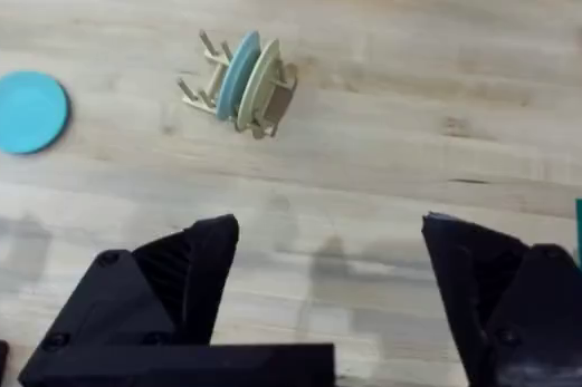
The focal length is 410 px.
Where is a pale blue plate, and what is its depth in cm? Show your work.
Pixel: (247, 55)
Opposite edges: (220, 119), (256, 31)
Size in pixels = √((256 - 220)² + (119 - 31)²) = 95 px
Real size ≈ 10.7 cm
Depth = focal length · real size / size in pixels = 410 · 10.7 / 95 = 46.2 cm
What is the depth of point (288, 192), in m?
0.53
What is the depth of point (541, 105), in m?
0.55
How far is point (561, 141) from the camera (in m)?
0.54
